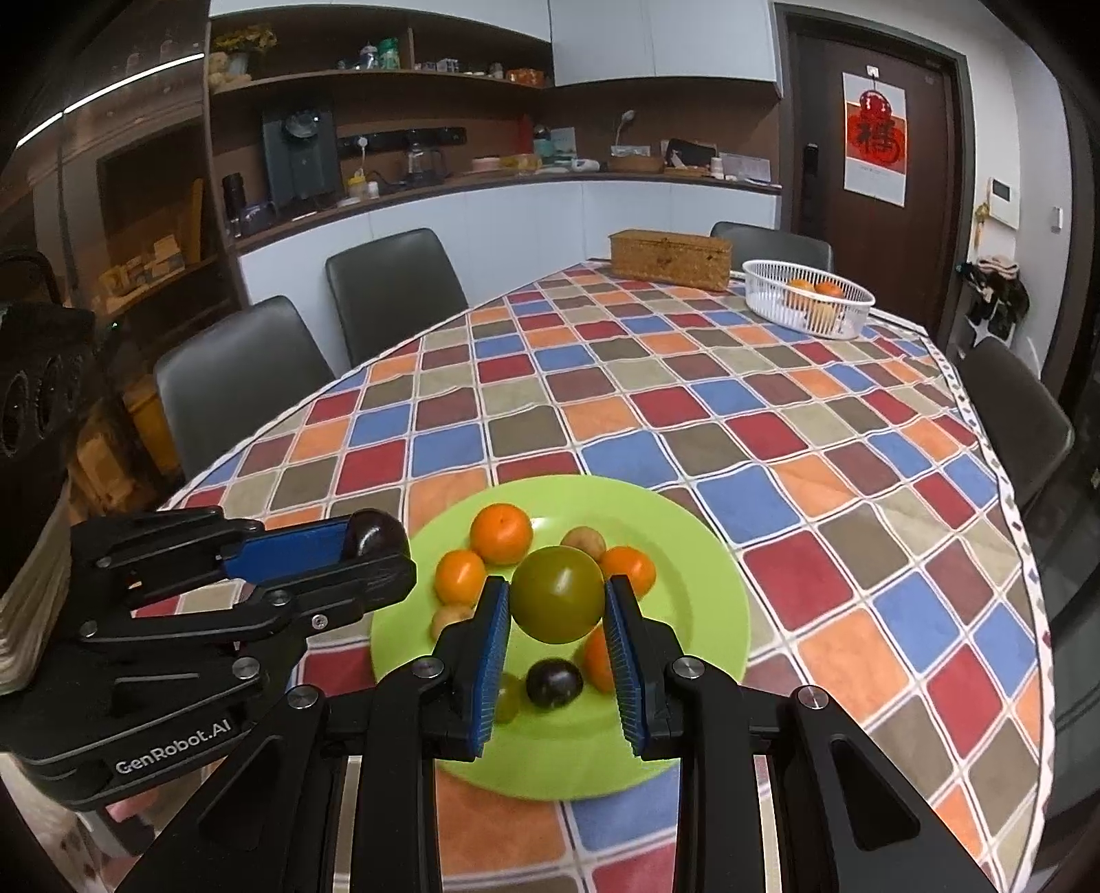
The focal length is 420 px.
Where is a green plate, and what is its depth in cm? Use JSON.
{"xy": [570, 751], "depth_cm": 17.0}
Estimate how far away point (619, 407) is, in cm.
42.5
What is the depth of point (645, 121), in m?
1.507
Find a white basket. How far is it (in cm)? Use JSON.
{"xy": [808, 311], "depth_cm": 55.0}
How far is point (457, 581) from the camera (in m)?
0.237
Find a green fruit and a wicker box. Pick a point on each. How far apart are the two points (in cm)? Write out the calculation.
Green fruit: at (555, 596), depth ≈ 11.1 cm
Wicker box: at (647, 255), depth ≈ 78.3 cm
Gap across the image ≈ 51.9 cm
Depth gap = 78.3 - 11.1 = 67.2 cm
Total distance = sqrt(gap across the image^2 + depth gap^2) = sqrt(51.9^2 + 67.2^2) = 84.9 cm
